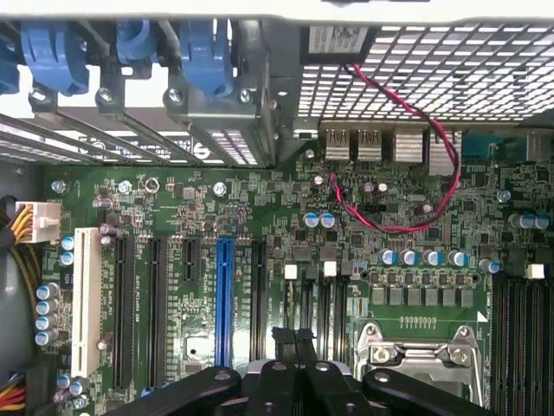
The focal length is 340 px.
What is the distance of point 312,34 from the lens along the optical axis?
0.065 metres

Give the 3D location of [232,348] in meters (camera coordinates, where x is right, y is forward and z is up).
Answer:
(-0.027, 0.205, -0.083)

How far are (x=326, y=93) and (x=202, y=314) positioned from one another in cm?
14.6

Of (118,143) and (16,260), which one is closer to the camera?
(118,143)

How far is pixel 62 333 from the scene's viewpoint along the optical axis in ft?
0.680

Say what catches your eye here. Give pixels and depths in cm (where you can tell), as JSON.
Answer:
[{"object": "red-and-black wire", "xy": [397, 229]}, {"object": "CPU socket", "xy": [416, 355], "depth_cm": 19.7}]

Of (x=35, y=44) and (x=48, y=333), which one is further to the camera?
(x=48, y=333)

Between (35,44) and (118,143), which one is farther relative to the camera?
(118,143)

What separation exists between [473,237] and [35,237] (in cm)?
25.2

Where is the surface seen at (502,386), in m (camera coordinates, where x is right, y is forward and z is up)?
(0.134, 0.200, -0.103)

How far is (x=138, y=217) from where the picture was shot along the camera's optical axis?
0.208 meters

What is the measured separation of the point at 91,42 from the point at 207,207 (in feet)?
0.403

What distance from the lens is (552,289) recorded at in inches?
7.68

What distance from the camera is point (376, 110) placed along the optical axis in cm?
15.8

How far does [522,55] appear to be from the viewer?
9.9 cm

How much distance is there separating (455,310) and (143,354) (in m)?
0.191

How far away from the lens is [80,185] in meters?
0.209

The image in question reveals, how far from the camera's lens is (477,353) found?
0.654 ft
